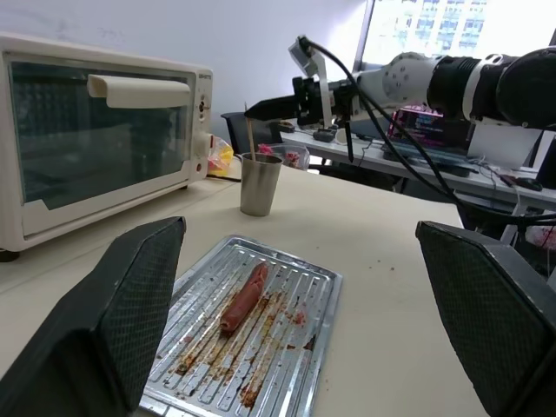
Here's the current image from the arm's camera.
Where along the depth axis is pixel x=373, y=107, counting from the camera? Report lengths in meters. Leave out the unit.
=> 0.44
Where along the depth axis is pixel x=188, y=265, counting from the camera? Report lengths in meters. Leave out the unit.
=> 0.37
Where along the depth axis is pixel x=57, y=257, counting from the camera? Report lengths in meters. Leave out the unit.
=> 0.36
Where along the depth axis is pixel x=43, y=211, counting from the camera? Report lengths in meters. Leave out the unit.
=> 0.33
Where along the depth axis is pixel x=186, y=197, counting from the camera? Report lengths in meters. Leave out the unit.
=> 0.57
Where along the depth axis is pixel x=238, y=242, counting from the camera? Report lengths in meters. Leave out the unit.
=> 0.43
